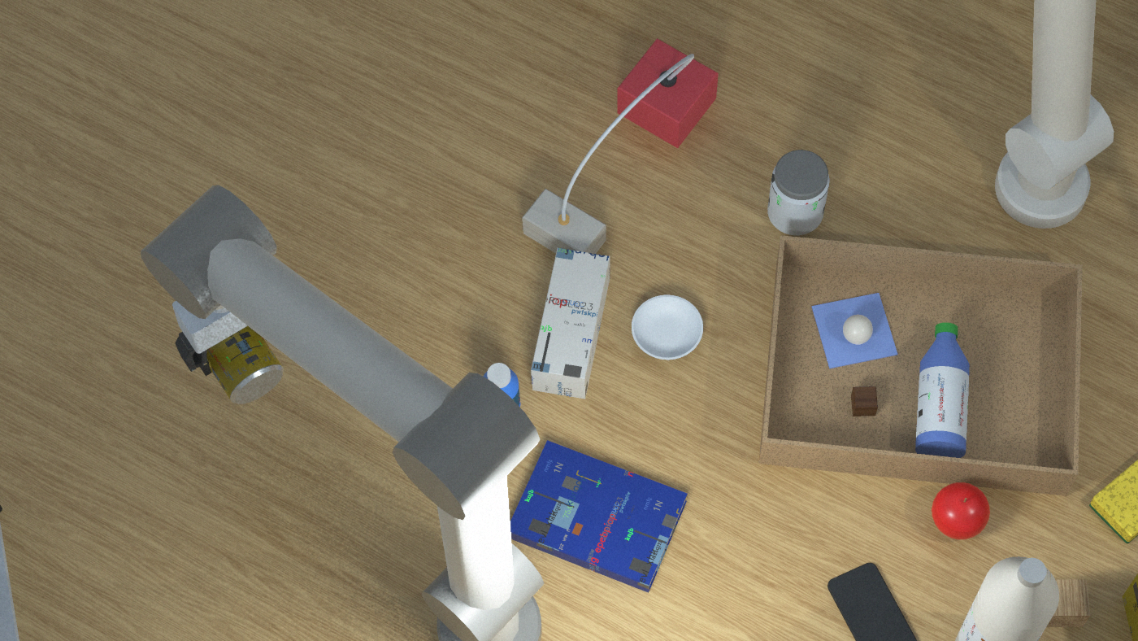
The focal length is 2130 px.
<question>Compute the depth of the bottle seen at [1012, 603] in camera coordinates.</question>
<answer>Roughly 2.43 m.</answer>
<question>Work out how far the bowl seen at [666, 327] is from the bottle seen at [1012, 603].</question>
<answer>Roughly 0.66 m.</answer>
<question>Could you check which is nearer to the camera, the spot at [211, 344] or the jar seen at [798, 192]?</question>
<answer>The spot at [211, 344].</answer>
